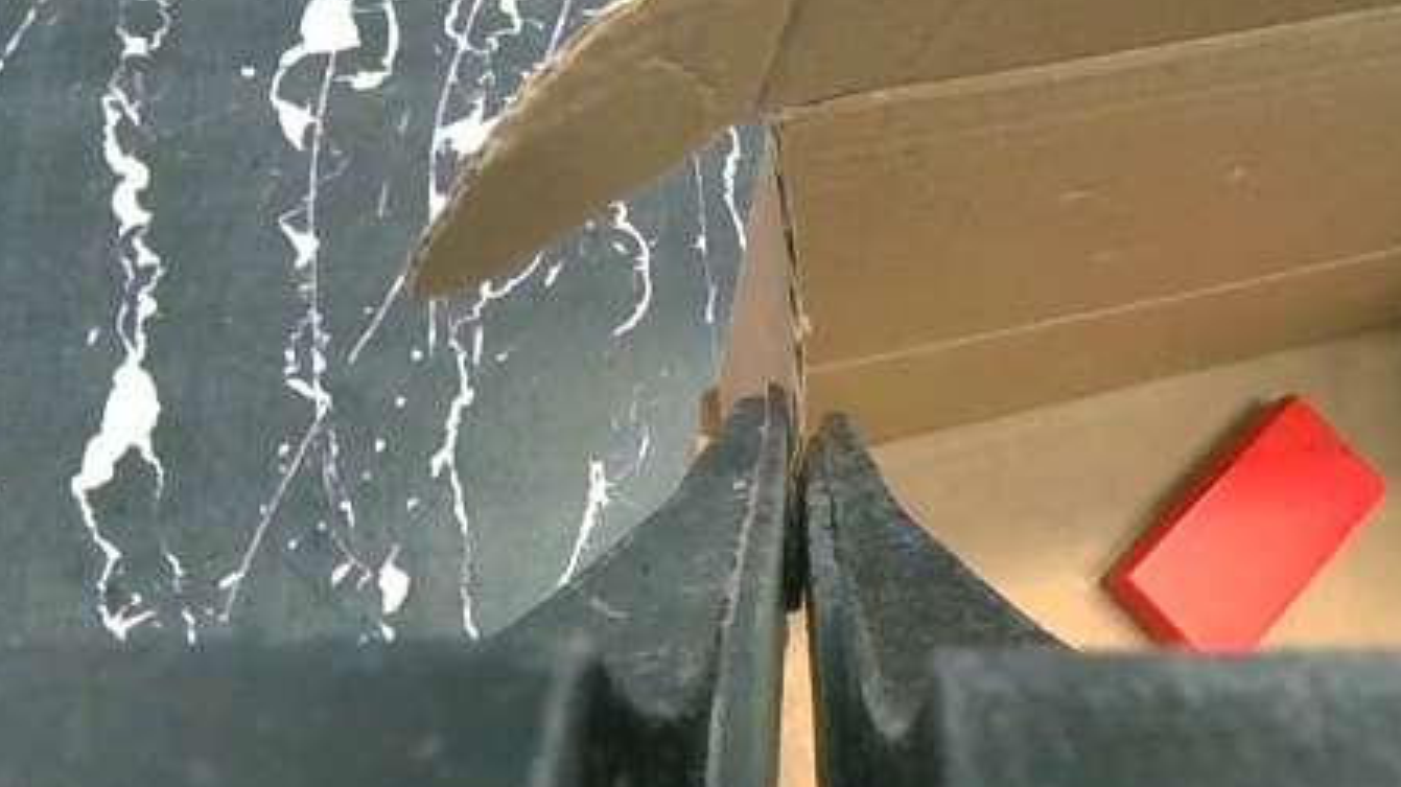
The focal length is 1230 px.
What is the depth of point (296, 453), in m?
0.259
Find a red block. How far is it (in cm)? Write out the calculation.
Position in the image: (1252, 522)
Edge pixels: (1186, 482), (1306, 587)
Size in the image = sqrt((1306 - 1186)^2 + (587 - 482)^2) = 159 px
Real size: about 3.2 cm
Distance from the camera = focal length * real size / size in the image = 1230 * 3.2 / 159 = 24.8 cm
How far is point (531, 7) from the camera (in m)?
0.317
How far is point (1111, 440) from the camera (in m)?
0.269
